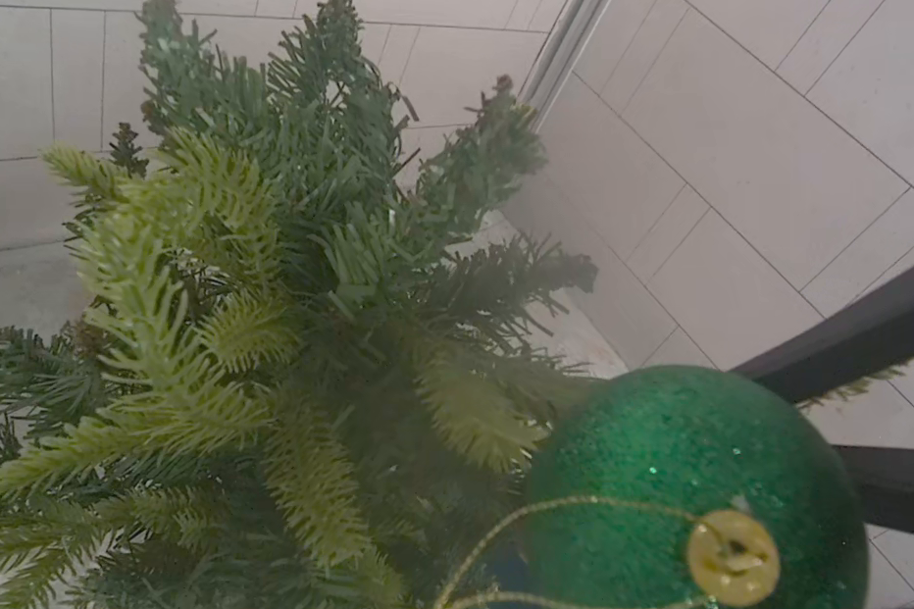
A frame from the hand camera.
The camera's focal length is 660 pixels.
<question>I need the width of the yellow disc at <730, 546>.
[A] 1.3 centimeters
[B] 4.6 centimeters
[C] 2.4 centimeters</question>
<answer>A</answer>
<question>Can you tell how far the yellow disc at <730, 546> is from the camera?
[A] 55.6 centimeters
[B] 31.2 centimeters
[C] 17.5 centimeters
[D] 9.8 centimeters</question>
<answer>D</answer>
